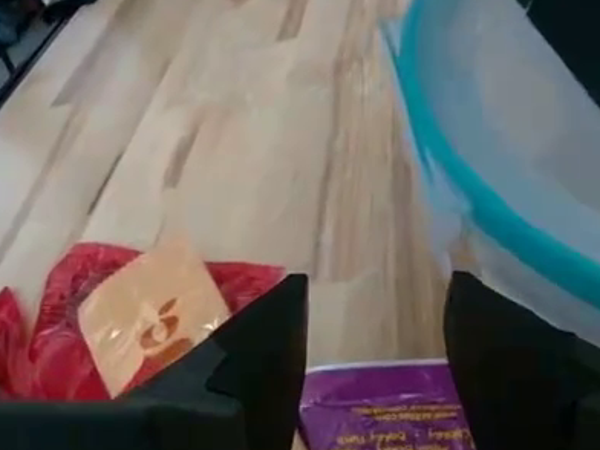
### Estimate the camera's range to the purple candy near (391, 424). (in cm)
12.7

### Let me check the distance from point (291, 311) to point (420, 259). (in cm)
9.5

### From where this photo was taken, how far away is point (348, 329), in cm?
16.4

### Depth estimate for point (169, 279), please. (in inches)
7.1

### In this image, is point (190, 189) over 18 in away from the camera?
Nope.

